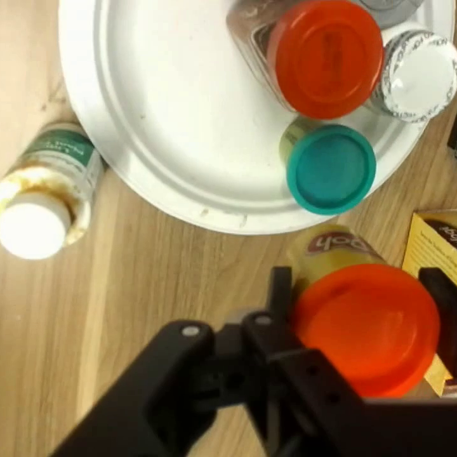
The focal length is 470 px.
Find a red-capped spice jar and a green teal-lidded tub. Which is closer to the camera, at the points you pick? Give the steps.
Red-capped spice jar: pixel (326, 58), depth ≈ 17.4 cm
Green teal-lidded tub: pixel (331, 170), depth ≈ 25.9 cm
Depths: 17.4 < 25.9
Closer: red-capped spice jar
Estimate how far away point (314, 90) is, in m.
0.179
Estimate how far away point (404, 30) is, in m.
0.211
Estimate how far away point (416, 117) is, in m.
0.220
